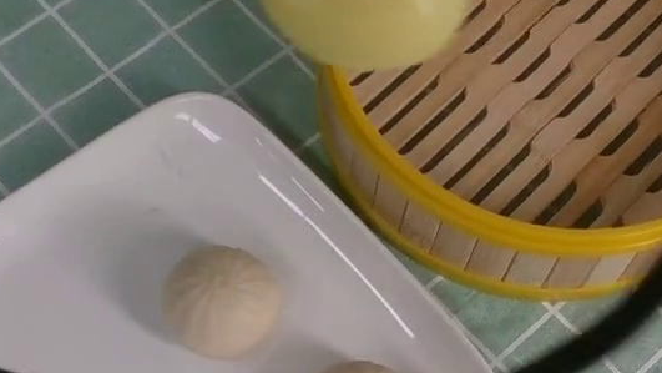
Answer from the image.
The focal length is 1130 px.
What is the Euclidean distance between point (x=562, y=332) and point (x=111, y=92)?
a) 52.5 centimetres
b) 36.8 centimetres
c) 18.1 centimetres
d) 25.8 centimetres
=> d)
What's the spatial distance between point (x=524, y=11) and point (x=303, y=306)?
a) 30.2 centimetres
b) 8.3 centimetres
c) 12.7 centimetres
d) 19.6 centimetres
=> d)
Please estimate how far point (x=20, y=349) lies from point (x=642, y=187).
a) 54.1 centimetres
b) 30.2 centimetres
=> b)
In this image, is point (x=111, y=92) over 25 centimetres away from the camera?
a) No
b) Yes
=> b)
